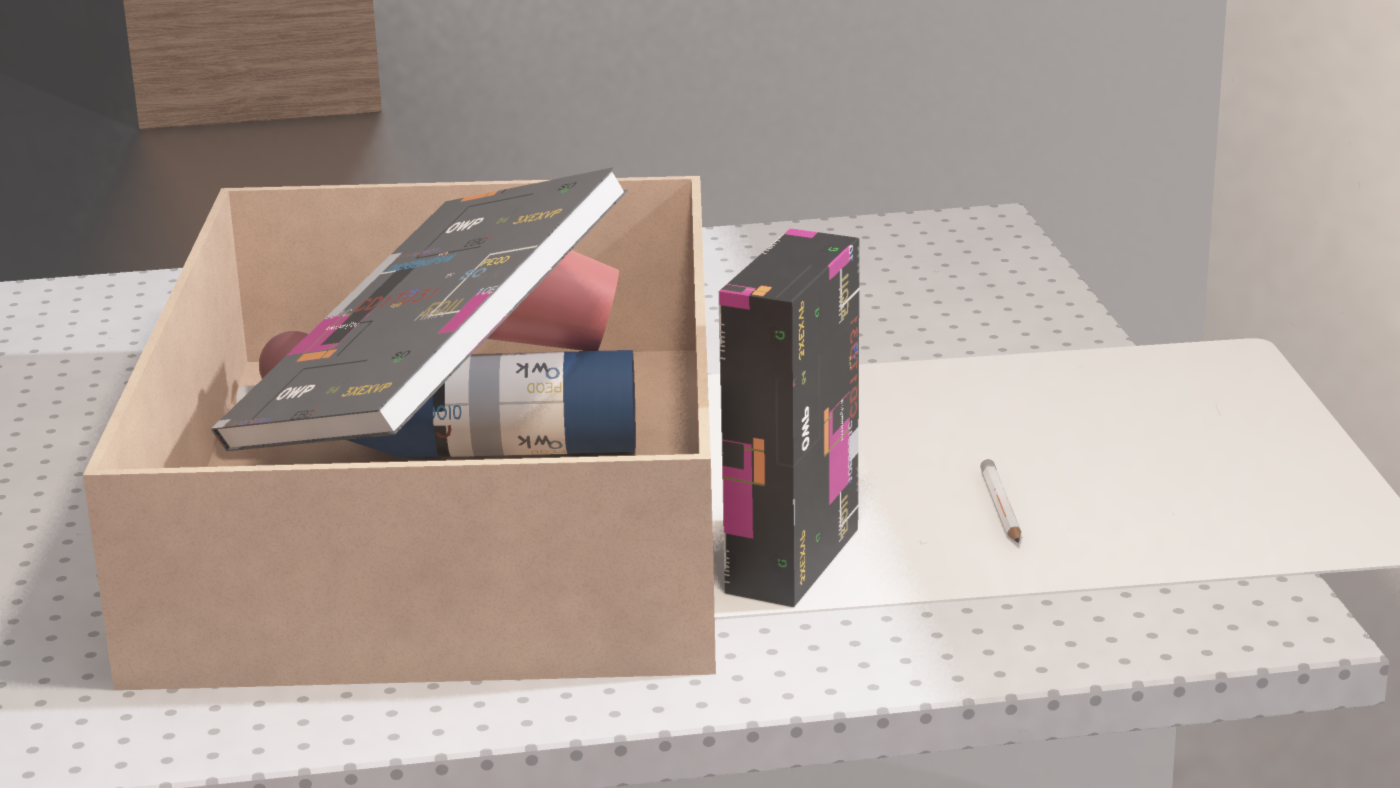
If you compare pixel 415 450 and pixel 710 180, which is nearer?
pixel 415 450

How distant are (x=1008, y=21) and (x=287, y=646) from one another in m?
3.337

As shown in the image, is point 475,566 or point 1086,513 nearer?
point 475,566

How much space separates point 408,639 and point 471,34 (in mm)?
3259

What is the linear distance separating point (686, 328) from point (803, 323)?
13.95 inches

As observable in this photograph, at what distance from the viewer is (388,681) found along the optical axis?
1213 millimetres

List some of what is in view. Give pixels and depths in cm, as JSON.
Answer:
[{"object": "book", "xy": [419, 315], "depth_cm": 129.2}, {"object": "pencil", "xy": [1001, 499], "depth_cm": 135.7}]

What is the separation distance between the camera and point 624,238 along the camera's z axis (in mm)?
1538

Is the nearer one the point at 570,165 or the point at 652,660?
the point at 652,660

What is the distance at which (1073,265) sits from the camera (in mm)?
3293

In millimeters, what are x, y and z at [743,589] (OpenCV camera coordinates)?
(23, 103, 1277)

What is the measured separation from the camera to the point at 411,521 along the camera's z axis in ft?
3.856

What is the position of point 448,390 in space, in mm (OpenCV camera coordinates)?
(-145, -2, 1402)

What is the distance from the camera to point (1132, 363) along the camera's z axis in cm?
154.0

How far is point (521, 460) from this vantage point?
116.6cm

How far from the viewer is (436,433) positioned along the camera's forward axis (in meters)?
1.405

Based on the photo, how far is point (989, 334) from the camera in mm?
1591

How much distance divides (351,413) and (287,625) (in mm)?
110
